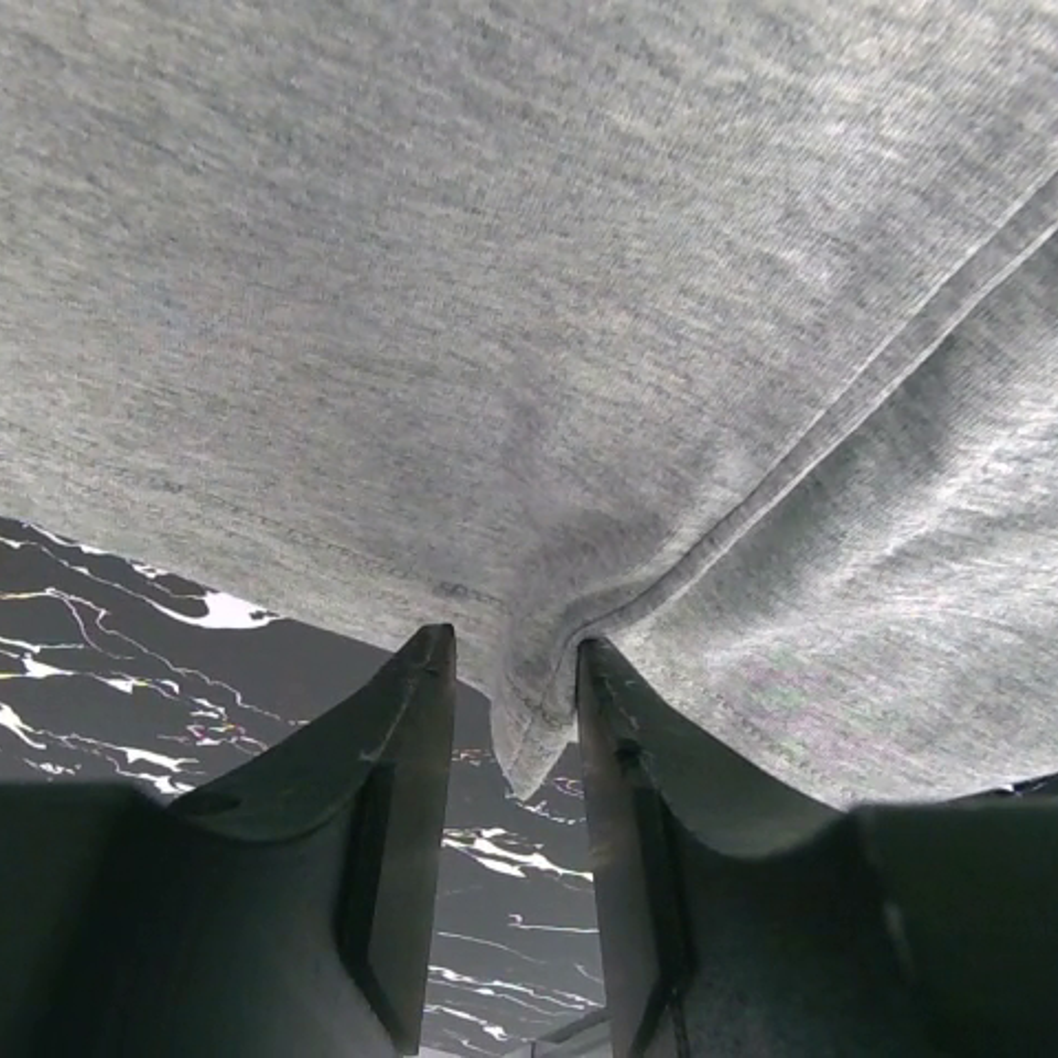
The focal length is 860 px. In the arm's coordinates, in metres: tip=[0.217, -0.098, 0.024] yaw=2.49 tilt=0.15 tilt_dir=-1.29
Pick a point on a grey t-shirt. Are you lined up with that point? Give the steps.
Grey t-shirt: at (481, 289)
Spot straight below the gripper: (518, 626)
Gap right in the image ≈ -0.006 m
Gap up in the image ≈ 0.064 m
Image right, in the arm's axes = (cos(yaw), sin(yaw)) = (cos(2.49), sin(2.49)) = (-0.795, 0.606)
Image up, in the arm's axes = (-sin(yaw), cos(yaw)) = (-0.606, -0.795)
Move = gap right · image right + gap up · image up = -0.006 · (-0.795, 0.606) + 0.064 · (-0.606, -0.795) = (-0.034, -0.055) m
New position = tip + move = (0.217, -0.098) + (-0.034, -0.055) = (0.183, -0.153) m
Length of the move = √((-0.034)² + (-0.055)²) = 0.065 m
Lined up (within 0.02 m)? 0.065 ≥ 0.02, so no
